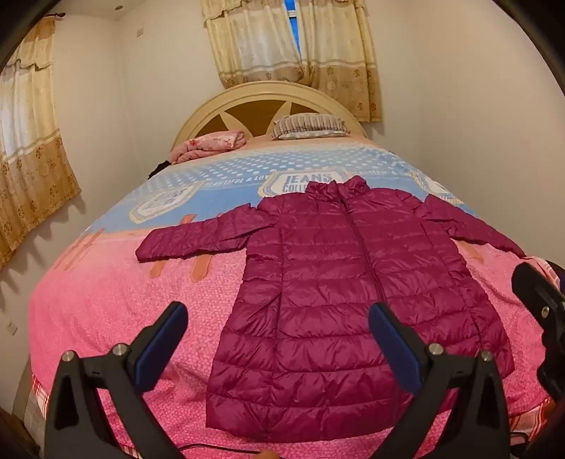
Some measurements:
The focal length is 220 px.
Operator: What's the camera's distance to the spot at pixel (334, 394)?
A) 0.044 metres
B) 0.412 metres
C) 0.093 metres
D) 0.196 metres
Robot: D
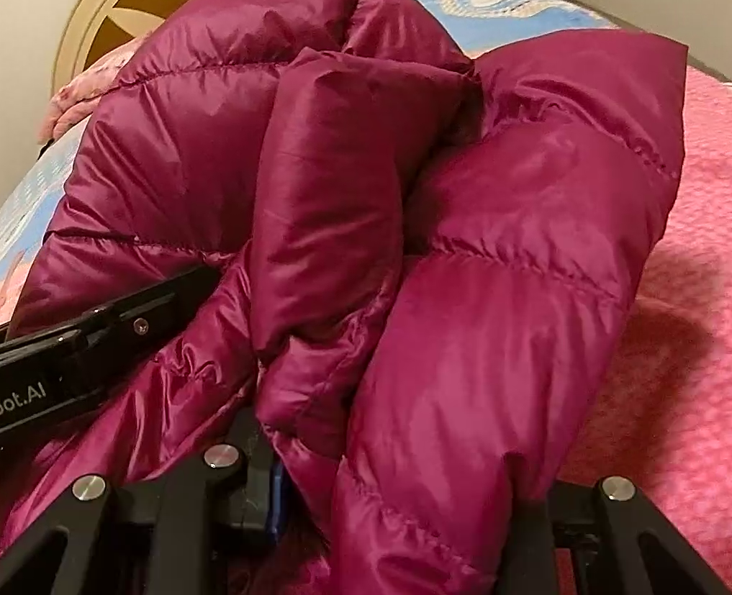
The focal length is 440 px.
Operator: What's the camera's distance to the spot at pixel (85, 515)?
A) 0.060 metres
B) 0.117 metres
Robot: A
